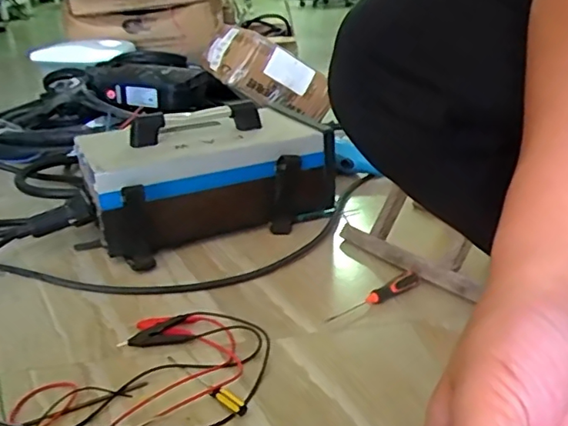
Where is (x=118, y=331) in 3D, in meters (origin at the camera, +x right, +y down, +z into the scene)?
(-0.223, 0.159, 0.744)

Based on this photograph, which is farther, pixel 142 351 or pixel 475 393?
pixel 142 351

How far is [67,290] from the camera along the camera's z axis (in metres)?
0.843

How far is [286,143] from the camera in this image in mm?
979

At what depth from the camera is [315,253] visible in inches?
35.74

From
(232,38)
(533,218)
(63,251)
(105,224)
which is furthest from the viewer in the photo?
(232,38)

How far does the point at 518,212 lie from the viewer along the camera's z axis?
0.251 m

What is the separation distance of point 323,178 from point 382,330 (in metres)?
0.387

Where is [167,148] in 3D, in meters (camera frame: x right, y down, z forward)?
(-0.204, -0.114, 0.972)

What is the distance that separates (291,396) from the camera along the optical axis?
612mm

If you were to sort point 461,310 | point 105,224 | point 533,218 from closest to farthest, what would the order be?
1. point 533,218
2. point 461,310
3. point 105,224

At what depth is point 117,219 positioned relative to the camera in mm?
884

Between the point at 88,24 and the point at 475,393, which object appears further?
the point at 88,24

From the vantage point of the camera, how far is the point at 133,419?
58.1 centimetres

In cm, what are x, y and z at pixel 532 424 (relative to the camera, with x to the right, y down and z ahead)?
(8.4, 7.1, 18.7)

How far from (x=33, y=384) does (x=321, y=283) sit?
0.418m

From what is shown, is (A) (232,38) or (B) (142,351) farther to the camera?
(A) (232,38)

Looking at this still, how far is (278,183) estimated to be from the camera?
0.988 m

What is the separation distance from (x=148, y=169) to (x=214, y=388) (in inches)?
16.08

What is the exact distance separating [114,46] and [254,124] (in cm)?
152.5

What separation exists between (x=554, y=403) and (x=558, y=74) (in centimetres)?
16.7

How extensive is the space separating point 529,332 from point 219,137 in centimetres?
86.1

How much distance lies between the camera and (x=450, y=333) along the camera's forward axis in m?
0.700
